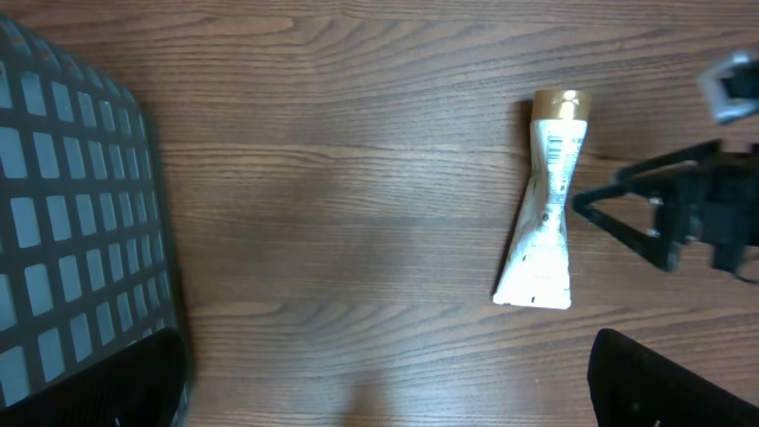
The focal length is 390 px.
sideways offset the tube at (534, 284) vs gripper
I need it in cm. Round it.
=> right by 15
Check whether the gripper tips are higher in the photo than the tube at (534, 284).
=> no
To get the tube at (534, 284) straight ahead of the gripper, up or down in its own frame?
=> down
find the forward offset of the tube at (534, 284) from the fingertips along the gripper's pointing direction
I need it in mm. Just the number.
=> 236
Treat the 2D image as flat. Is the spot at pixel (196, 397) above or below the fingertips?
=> below
